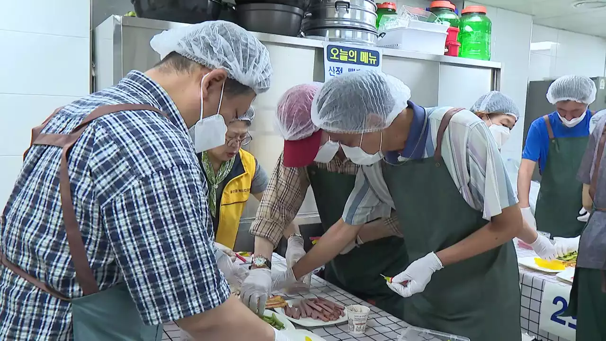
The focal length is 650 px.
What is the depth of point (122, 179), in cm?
146.7
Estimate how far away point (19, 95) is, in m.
2.961
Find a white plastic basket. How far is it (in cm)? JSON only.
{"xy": [416, 38], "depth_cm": 337.1}
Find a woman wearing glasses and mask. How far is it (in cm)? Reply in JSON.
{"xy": [231, 178], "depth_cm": 280.2}
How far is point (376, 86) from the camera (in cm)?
214.6
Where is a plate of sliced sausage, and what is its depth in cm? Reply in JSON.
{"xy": [314, 312], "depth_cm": 224.2}
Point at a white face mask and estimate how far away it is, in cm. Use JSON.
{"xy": [208, 128], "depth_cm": 180.3}
